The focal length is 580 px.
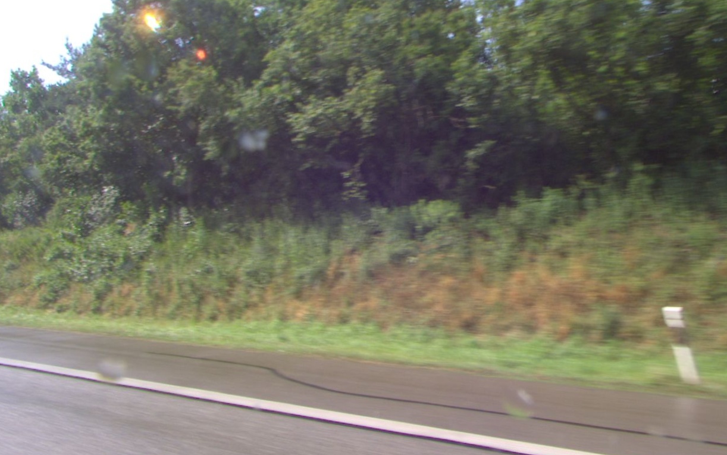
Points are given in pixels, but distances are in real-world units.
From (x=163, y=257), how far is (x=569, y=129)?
14048mm

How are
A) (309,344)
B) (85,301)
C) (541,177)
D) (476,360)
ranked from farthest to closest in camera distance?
(85,301) → (541,177) → (309,344) → (476,360)

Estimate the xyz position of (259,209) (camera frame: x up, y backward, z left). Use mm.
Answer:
(621, -21318, 3738)

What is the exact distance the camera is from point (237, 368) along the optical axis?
836 centimetres

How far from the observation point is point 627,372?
795cm

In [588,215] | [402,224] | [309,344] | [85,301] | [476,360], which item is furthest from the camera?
[85,301]

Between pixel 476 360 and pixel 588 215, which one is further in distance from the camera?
pixel 588 215

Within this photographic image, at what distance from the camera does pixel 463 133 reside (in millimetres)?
18857

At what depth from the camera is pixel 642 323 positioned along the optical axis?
9.94 meters

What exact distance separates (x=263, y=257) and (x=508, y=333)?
8691mm

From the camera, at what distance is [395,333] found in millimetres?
11834

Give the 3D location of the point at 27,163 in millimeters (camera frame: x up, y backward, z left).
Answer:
(3329, -33244, 18364)

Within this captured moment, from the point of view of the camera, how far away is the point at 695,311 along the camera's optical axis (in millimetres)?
9684

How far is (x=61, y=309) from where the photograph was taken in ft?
66.0

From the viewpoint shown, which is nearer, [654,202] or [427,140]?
[654,202]

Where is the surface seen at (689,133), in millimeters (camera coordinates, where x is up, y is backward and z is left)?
(2241, -14120, -8046)

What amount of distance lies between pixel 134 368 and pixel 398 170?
11.4 metres

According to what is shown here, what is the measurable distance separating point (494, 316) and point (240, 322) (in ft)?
21.5

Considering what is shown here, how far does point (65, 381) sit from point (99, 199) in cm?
1943

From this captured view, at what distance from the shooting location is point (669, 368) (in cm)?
830

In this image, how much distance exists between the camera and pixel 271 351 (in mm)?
10615

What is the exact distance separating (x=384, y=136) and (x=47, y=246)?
626 inches

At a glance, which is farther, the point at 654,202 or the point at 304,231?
the point at 304,231
